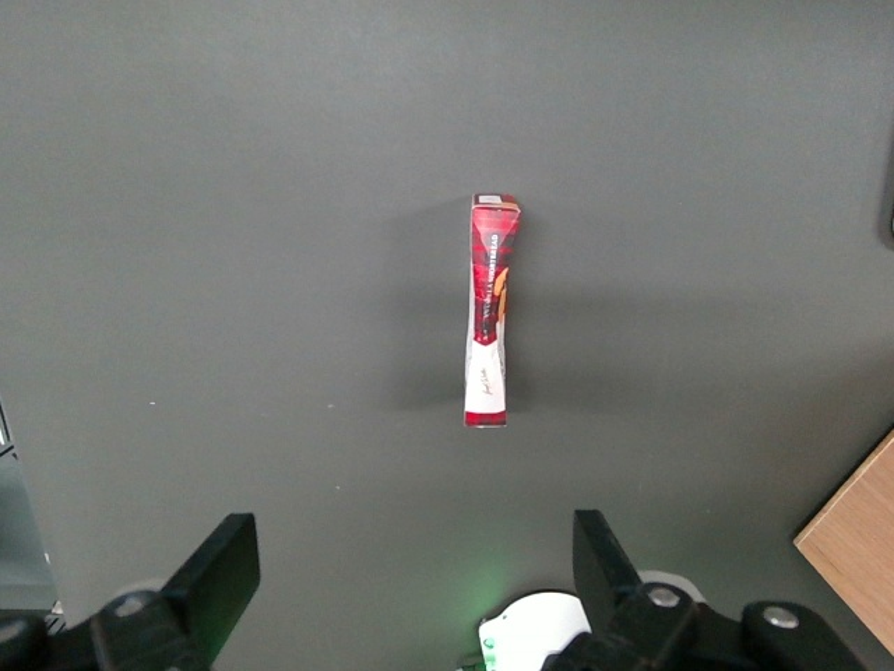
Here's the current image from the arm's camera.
**Question:** How far to go forward till I'm level with the box at (489,312)?
**Answer:** ~12.7 in

